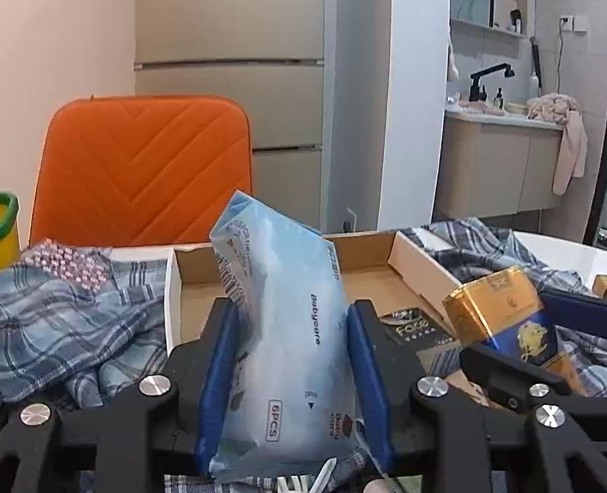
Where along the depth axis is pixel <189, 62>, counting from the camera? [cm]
92.2
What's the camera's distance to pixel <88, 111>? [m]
0.514
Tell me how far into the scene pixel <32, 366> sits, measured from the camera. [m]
0.211
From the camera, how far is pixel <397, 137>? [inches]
50.1
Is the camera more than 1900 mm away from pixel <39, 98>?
no
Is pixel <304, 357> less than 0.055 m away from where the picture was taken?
no
